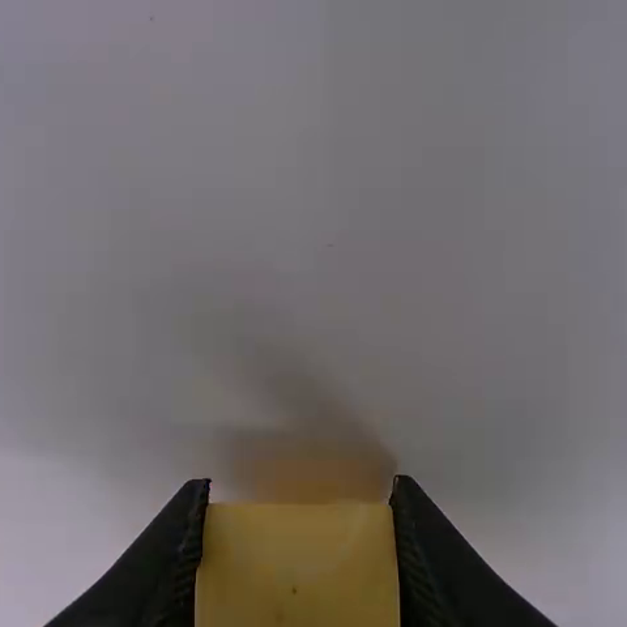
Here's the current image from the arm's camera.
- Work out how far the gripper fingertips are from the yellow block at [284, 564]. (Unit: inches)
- 0.5 in.
